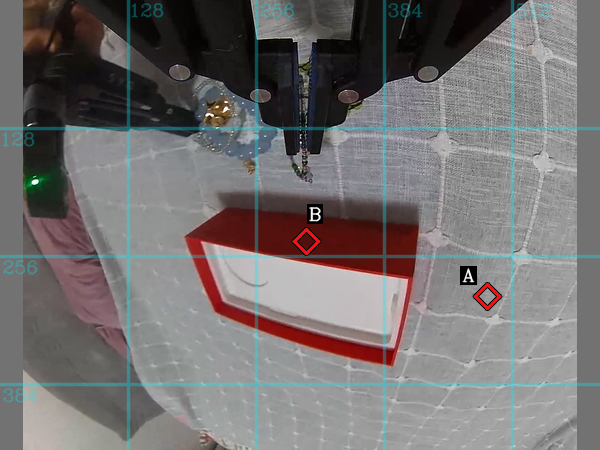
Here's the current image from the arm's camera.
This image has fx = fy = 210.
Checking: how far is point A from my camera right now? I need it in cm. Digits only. 15.9
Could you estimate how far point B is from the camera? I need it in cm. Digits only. 17.0
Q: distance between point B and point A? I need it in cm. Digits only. 15.7
